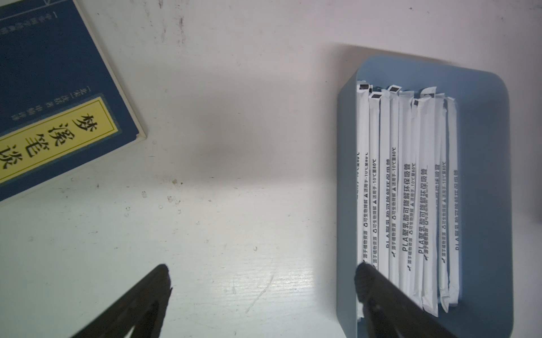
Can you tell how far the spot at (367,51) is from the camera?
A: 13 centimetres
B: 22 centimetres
B
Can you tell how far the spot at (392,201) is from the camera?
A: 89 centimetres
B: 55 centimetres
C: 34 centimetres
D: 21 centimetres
D
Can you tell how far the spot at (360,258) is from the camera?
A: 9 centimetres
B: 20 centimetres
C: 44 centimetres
B
